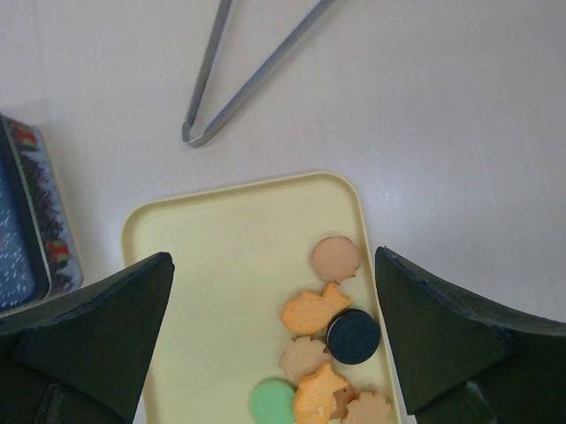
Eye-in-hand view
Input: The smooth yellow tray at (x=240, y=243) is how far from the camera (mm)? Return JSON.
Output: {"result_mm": 323}
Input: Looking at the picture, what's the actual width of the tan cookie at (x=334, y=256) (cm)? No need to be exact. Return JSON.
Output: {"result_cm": 4}
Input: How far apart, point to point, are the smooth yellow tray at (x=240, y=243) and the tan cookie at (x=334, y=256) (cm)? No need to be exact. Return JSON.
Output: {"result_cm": 9}
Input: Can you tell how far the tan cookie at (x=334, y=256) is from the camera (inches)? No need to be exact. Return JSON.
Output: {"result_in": 12}
